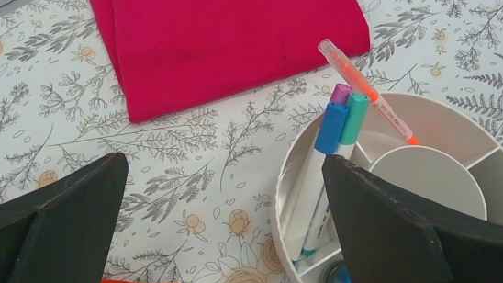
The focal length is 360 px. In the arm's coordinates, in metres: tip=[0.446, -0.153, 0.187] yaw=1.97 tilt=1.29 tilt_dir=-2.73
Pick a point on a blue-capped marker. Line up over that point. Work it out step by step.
Blue-capped marker: pixel (299, 207)
Spot straight below the gripper: (232, 218)
Error right in the picture ≈ 0.045 m
Error up in the picture ≈ -0.003 m
Picture right, in the arm's axes = (cos(yaw), sin(yaw)) = (cos(1.97), sin(1.97)) = (-0.389, 0.921)
Picture up, in the arm's axes = (-sin(yaw), cos(yaw)) = (-0.921, -0.389)
Move = error right × picture right + error up × picture up = 0.045 × (-0.389, 0.921) + (-0.003) × (-0.921, -0.389) = (-0.015, 0.043) m
New position = tip + move = (0.446, -0.153) + (-0.015, 0.043) = (0.431, -0.110) m
Distance to move = √((-0.015)² + 0.043²) = 0.046 m
Lined up to begin with (within 0.02 m)? 0.046 ≥ 0.02, so no
